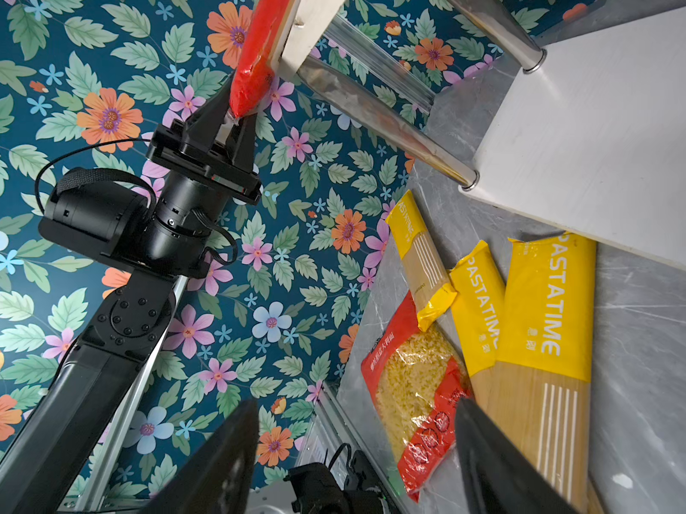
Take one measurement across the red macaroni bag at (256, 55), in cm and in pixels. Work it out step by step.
Actual size ≈ 3.3 cm
Edge pixels: (241, 51), (277, 62)
Size in pixels = √((277 − 241)² + (62 − 51)²) = 38 px
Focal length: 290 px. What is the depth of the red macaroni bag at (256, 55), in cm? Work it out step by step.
Depth = focal length × actual size ÷ size in pixels = 290 × 3.3 ÷ 38 = 25.2 cm
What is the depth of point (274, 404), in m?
0.679
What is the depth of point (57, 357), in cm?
50.7
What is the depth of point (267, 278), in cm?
65.5
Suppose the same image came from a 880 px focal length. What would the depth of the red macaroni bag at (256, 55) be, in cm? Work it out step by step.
Depth = focal length × actual size ÷ size in pixels = 880 × 3.3 ÷ 38 = 76.4 cm
